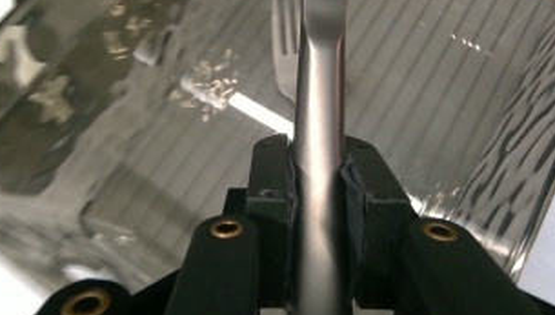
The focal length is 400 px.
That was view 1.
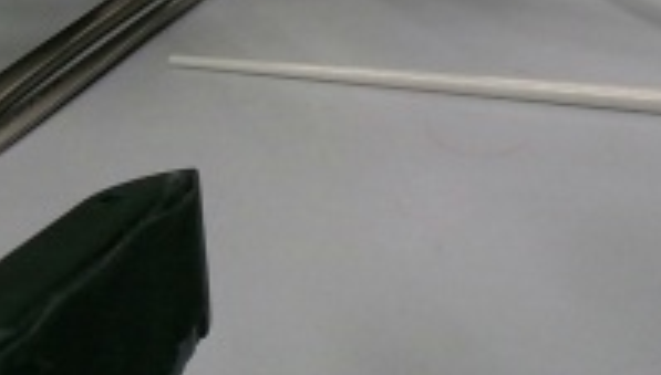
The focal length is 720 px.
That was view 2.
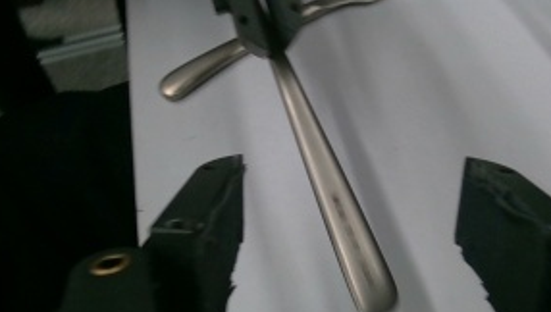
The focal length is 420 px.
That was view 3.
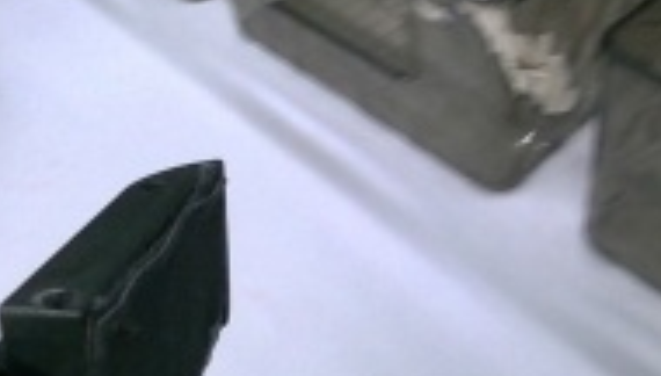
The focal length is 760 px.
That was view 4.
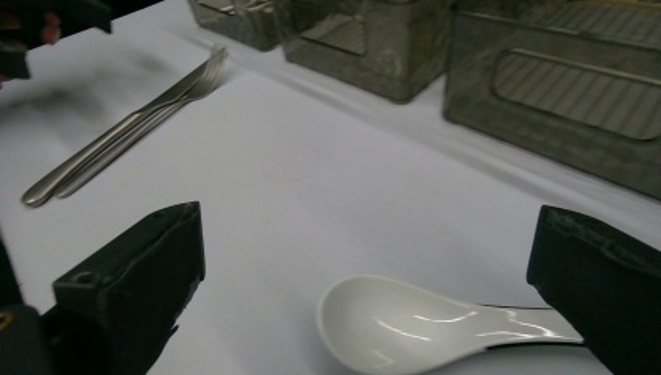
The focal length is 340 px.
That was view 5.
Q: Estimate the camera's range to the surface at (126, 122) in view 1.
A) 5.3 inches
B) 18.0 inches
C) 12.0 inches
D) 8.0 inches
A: D
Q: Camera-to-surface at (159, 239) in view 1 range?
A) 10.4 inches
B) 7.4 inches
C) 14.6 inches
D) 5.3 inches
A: B
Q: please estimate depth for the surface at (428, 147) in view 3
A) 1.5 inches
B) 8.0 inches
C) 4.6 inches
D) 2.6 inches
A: B
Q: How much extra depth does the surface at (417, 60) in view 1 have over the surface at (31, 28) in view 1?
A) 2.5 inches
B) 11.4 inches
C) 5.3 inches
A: A
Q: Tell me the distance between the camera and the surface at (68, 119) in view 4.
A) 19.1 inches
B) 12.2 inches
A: B
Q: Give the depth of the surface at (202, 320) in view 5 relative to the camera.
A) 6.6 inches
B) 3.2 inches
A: A
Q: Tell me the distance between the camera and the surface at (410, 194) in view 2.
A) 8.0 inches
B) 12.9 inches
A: A
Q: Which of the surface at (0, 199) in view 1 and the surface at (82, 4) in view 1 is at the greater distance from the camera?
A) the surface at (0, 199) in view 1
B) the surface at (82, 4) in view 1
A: A
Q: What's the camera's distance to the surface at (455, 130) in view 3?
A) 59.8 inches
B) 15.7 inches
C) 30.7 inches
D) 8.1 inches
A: D
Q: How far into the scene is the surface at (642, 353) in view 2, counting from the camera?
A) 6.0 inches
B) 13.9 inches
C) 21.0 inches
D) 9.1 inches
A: A
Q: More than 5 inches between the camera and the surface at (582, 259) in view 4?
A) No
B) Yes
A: B
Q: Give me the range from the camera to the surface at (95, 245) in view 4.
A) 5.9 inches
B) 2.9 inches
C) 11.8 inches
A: B
